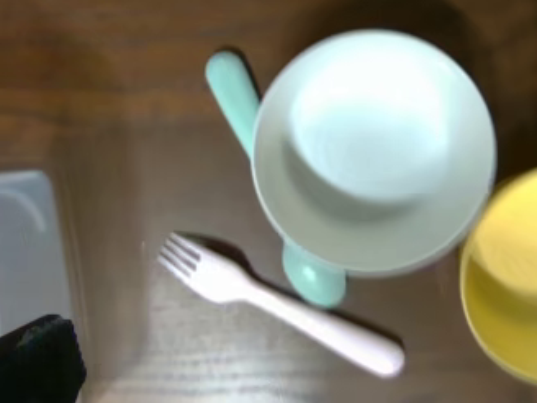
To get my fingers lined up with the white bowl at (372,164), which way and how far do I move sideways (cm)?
2.5 to the right

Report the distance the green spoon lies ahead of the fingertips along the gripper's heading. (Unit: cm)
18.4

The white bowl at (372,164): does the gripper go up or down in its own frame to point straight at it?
down

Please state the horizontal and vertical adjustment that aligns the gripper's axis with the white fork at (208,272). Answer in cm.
6.9 to the left / 10.9 down

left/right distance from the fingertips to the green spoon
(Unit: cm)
0.6 to the left

